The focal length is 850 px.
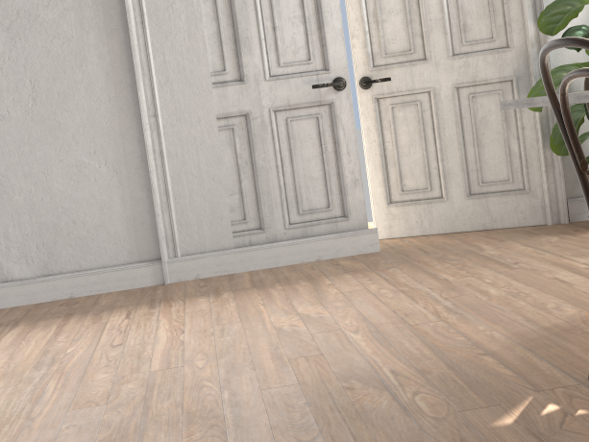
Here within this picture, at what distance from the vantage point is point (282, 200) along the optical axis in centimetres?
488

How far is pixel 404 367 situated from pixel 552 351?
45 centimetres

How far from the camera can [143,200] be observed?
4768 millimetres

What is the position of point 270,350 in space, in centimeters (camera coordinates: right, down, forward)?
(-9, 46, 310)

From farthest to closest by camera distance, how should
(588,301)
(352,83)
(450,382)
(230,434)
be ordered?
(352,83)
(588,301)
(450,382)
(230,434)

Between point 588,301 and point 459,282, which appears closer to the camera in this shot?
point 588,301

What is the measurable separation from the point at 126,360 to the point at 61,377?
24 cm

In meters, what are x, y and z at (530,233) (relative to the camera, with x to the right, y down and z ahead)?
(1.35, 0.07, 4.88)

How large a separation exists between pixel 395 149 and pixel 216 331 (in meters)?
2.20

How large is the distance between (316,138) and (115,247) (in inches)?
50.9

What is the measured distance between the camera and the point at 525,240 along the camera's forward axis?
15.3 feet

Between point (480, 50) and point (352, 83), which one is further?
point (352, 83)

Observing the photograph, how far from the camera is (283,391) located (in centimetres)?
261

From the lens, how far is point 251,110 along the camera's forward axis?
15.8 feet

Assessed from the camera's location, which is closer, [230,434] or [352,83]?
[230,434]

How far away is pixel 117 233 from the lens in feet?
15.6

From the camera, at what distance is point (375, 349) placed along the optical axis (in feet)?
9.62

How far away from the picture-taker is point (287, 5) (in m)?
4.80

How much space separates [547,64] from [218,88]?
2821mm

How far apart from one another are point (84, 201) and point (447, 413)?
300 cm

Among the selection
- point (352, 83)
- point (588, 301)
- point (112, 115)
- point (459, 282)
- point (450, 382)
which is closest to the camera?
point (450, 382)

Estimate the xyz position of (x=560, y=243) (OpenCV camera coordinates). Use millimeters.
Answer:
(1378, 115, 4430)

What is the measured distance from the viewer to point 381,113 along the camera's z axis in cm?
528
